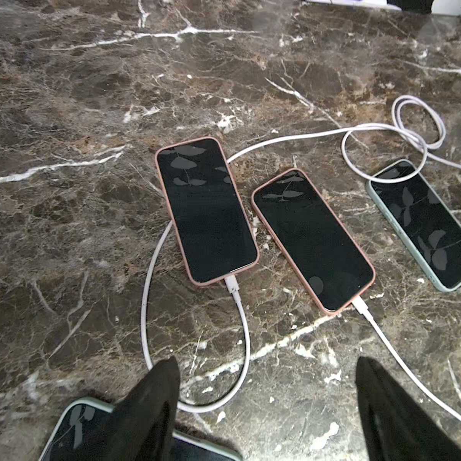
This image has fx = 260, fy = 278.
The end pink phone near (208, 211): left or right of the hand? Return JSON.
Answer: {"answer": "left"}
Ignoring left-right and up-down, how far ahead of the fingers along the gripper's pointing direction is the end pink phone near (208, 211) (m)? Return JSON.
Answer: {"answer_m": 0.184}
